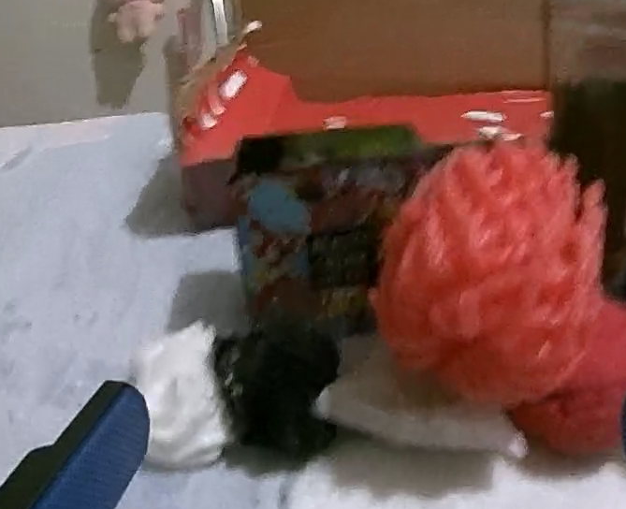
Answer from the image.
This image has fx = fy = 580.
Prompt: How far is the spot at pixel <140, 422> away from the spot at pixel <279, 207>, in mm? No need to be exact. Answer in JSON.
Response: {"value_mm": 90}

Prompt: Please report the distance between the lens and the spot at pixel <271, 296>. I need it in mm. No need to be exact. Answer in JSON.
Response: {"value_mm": 196}

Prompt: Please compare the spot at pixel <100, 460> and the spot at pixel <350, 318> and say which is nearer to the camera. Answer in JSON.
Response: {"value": "spot at pixel <100, 460>"}

